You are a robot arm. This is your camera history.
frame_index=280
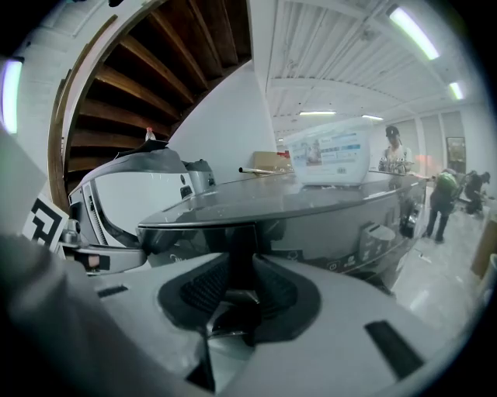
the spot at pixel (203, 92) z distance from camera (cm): 119.2
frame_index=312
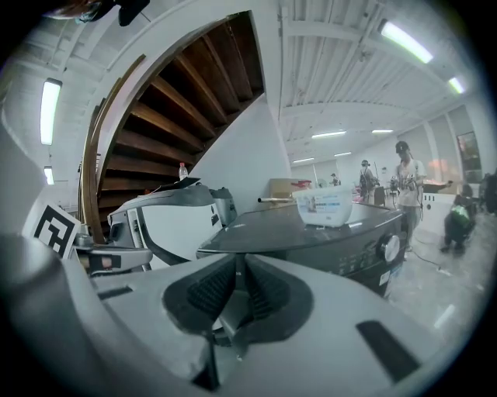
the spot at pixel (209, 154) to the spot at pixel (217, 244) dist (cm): 165.3
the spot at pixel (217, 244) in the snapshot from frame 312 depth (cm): 30.9
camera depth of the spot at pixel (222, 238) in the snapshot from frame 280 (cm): 11.9
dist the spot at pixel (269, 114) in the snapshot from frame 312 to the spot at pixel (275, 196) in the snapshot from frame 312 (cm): 129.9
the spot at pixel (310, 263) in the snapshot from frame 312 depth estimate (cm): 19.9
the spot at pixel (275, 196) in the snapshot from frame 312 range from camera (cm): 147.0
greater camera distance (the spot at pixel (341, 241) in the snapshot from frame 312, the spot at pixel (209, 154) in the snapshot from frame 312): spot at pixel (209, 154) in the snapshot from frame 312
